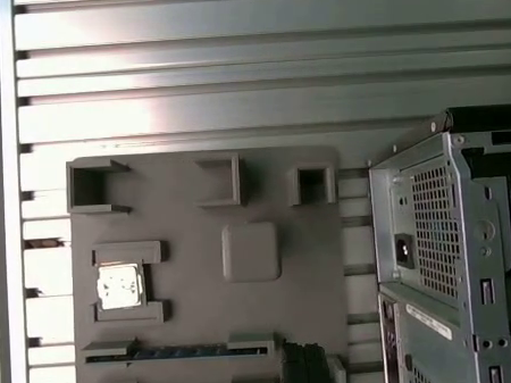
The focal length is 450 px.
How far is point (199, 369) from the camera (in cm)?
35.6
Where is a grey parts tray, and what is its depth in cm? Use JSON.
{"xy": [208, 260], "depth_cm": 36.1}
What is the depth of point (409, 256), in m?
0.317
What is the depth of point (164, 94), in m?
0.376
